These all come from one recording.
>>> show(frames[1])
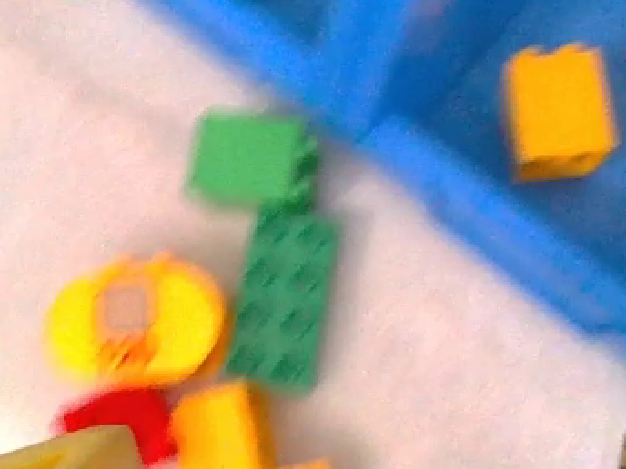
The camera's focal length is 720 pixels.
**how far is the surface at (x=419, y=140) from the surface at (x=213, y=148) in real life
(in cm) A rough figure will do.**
8

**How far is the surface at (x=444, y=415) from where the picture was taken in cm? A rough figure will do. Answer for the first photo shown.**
27

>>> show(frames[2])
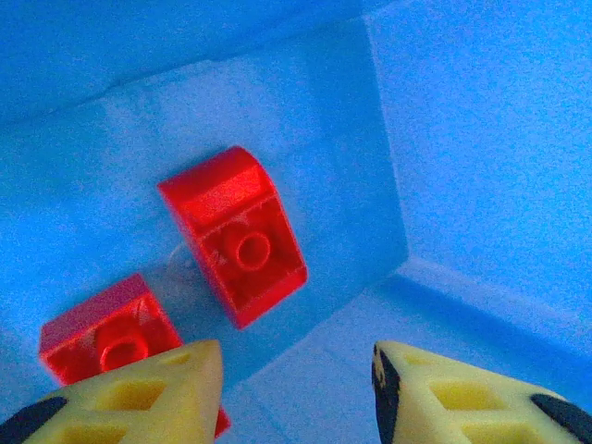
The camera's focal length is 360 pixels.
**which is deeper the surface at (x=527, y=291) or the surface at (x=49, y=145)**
surface at (x=527, y=291)

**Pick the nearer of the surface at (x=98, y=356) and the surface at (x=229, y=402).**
surface at (x=98, y=356)

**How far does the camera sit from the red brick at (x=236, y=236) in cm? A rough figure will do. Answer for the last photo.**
12

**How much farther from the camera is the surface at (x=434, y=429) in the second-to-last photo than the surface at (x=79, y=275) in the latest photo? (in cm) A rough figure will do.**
15

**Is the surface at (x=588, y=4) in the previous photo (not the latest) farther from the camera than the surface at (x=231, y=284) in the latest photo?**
Yes.

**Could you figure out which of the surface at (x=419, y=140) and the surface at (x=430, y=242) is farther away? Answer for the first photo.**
surface at (x=430, y=242)

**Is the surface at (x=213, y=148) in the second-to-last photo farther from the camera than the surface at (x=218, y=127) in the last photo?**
Yes.

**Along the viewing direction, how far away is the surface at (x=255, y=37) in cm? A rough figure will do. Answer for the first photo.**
25

